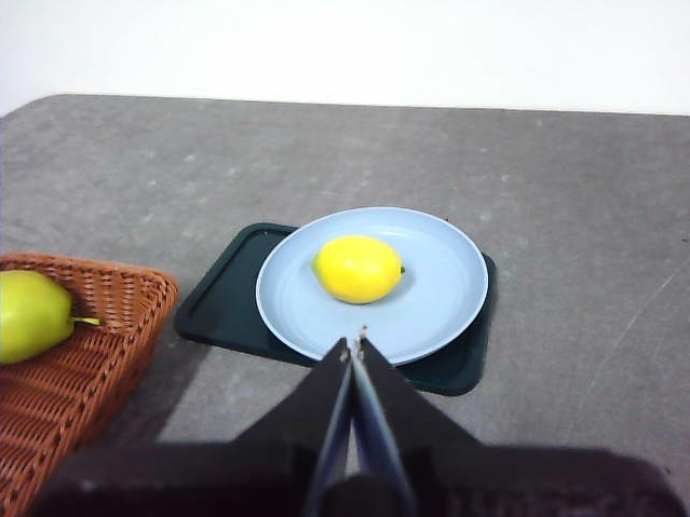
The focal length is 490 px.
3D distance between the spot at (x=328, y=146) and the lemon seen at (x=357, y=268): 33 cm
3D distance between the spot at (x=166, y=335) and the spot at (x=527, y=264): 34 cm
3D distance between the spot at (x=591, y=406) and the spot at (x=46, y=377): 42 cm
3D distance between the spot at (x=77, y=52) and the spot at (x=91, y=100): 8 cm
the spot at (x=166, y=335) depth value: 43 cm
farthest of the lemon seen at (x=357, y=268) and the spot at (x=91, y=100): the spot at (x=91, y=100)
